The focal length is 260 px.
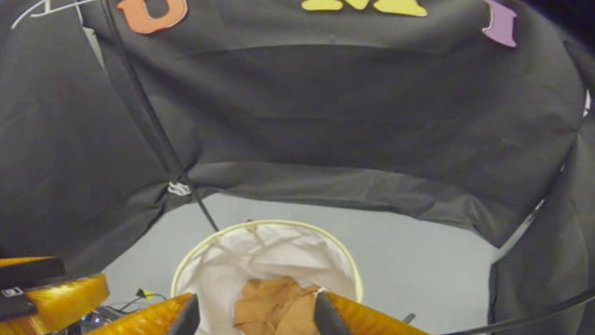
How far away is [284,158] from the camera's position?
1.119 metres

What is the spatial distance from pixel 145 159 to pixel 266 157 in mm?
531

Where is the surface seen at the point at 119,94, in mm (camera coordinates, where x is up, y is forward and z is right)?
(344, 684, -589)

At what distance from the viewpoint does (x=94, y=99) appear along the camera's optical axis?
2.131ft

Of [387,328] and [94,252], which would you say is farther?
[94,252]

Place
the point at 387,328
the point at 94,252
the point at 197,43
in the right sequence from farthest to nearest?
the point at 94,252, the point at 197,43, the point at 387,328

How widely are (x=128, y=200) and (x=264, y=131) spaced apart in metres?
0.770

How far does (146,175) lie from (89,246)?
60.6 centimetres

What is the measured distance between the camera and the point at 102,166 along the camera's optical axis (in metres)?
0.858

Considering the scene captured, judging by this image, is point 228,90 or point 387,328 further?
point 228,90

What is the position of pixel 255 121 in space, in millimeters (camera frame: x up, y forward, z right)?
(214, 984, -157)

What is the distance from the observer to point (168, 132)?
3.066ft

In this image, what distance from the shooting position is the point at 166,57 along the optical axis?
67.8 centimetres

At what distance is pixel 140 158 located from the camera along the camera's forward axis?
0.921m

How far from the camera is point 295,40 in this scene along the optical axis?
735 millimetres

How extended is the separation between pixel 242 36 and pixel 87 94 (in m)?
0.584

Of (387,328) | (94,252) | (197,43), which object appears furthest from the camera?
(94,252)

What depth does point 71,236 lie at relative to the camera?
860mm

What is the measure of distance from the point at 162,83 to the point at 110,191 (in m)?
0.661

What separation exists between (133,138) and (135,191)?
0.355 meters

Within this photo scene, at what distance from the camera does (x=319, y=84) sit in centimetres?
85.6

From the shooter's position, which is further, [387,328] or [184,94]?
[184,94]

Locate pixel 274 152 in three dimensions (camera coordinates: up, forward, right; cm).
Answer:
(7.3, 110.2, -9.9)
